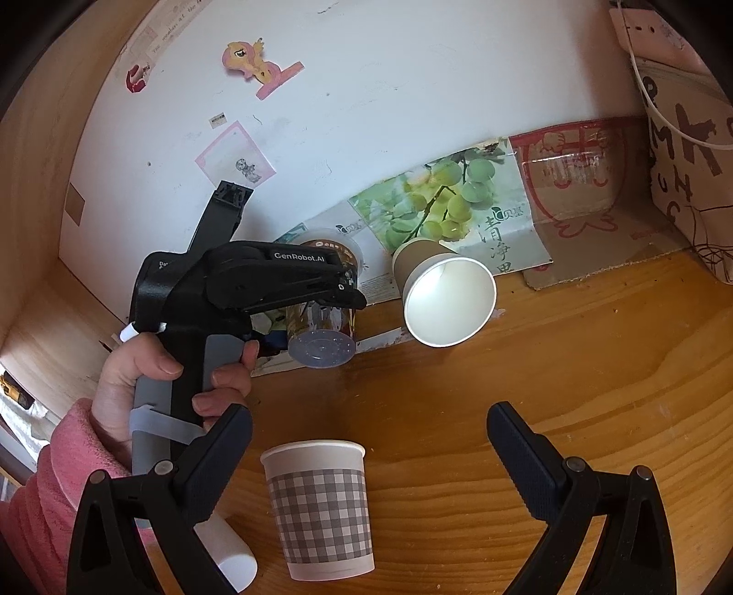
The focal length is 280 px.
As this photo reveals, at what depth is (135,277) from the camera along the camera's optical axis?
14.53 inches

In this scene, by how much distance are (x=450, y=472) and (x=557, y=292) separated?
159mm

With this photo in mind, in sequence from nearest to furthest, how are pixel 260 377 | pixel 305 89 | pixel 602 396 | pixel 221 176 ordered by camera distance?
pixel 602 396
pixel 305 89
pixel 221 176
pixel 260 377

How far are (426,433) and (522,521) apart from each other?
0.303 ft

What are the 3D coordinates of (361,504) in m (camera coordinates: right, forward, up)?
(-0.006, 0.144, -0.108)

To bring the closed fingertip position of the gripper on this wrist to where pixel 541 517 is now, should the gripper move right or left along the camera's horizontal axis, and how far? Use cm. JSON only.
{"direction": "right", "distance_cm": 5.1}

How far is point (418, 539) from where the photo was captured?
13.8cm

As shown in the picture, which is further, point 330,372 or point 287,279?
point 330,372

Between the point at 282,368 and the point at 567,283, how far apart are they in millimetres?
310

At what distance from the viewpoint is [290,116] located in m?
0.191

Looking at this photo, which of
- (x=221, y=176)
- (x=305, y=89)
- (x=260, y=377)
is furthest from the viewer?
(x=260, y=377)

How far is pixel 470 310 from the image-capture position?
0.660 ft

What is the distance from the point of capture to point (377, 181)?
23.6cm

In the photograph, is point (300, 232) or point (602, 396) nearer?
point (602, 396)

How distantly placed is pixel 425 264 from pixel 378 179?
0.108m

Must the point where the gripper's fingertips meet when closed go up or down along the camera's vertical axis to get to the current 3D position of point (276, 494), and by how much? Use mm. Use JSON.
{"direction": "down", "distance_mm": 65}

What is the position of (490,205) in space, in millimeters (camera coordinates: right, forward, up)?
(112, 231, 111)

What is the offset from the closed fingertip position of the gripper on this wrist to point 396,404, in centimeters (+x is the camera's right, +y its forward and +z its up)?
(1.9, 8.6, -2.7)

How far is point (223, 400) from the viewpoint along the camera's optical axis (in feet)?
0.414

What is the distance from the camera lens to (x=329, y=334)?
0.668 ft

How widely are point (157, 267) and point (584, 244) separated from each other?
309 millimetres

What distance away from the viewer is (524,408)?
0.519ft

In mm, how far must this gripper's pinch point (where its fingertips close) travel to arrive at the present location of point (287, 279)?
82

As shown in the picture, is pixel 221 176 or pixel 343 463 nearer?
pixel 343 463

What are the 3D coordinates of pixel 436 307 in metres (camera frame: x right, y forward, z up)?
(0.047, 0.196, 0.011)

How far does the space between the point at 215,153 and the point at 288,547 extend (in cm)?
33.4

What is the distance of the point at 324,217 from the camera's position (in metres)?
0.271
